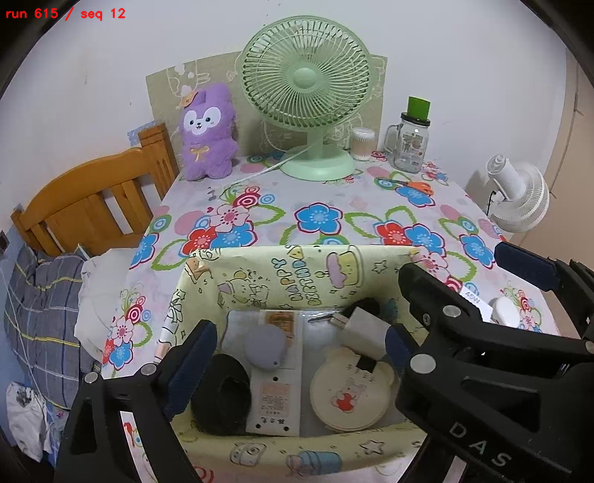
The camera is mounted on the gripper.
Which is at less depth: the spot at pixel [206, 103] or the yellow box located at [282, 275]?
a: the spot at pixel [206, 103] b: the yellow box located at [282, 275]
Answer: b: the yellow box located at [282, 275]
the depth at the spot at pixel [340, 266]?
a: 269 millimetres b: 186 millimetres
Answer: b: 186 millimetres
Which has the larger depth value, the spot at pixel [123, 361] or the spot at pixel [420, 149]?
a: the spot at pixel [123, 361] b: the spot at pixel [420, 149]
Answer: b: the spot at pixel [420, 149]
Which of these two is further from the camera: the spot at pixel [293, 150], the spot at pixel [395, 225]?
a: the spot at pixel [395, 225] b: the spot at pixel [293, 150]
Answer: b: the spot at pixel [293, 150]
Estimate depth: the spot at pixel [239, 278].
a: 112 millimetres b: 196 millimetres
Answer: b: 196 millimetres
